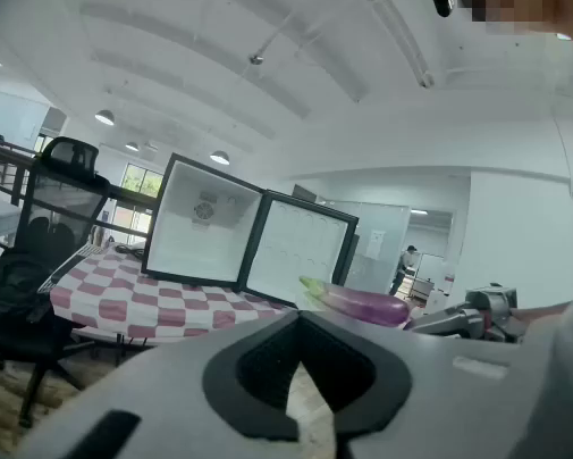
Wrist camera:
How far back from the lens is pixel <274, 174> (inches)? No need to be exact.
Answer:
~158 in
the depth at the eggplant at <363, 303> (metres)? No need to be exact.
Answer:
~0.19 m
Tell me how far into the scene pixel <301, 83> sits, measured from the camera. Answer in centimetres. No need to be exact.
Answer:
~260 cm
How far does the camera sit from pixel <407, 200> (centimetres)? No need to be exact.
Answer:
~304 cm
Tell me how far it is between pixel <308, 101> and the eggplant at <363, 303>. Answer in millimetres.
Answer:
~3959 mm
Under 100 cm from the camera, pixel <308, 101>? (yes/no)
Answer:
no
